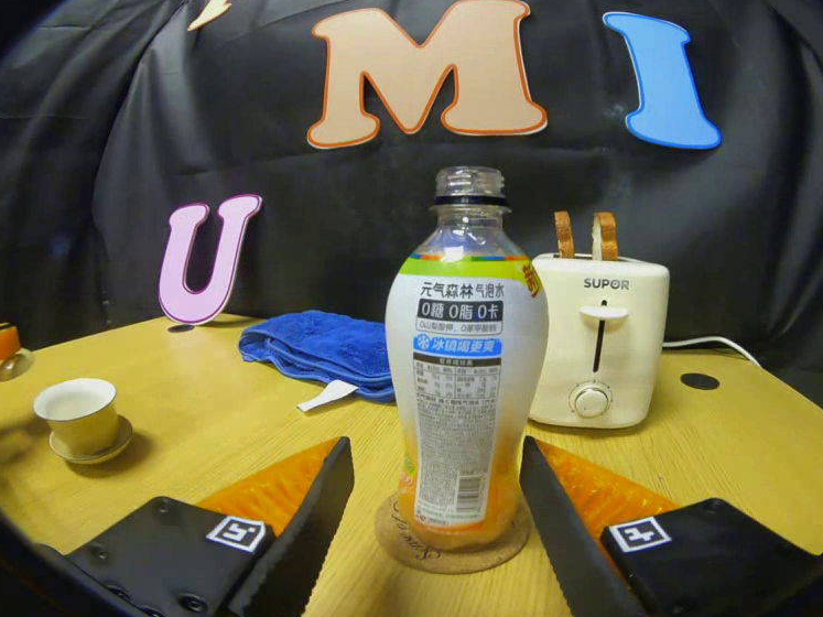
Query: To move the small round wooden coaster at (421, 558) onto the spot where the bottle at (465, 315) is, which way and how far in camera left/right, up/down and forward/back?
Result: 1.9 centimetres to the right / 15.8 centimetres up / 3.4 centimetres back
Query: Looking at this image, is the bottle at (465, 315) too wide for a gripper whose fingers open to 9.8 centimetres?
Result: no
